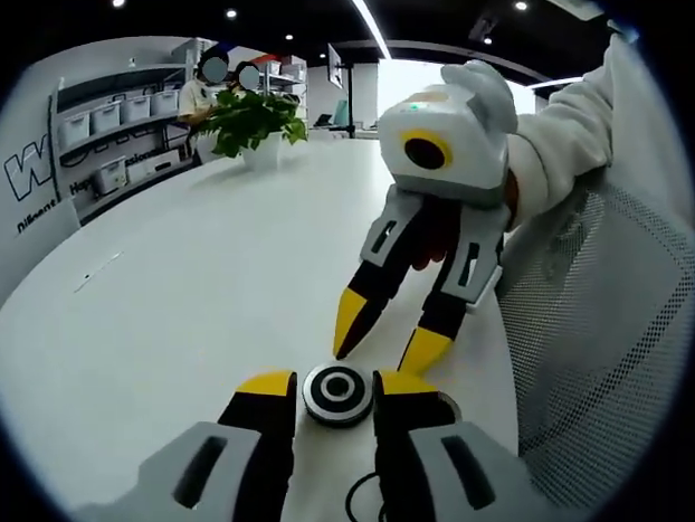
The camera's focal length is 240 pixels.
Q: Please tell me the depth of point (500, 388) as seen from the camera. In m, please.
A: It's about 0.130 m away.
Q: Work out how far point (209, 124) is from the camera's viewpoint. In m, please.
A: I'd estimate 0.568 m.
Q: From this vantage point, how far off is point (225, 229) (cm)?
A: Close to 33.9 cm.
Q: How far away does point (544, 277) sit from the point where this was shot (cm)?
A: Somewhere near 18.3 cm.
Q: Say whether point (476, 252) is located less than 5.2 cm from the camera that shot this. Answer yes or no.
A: no
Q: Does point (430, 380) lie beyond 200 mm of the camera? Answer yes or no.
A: no
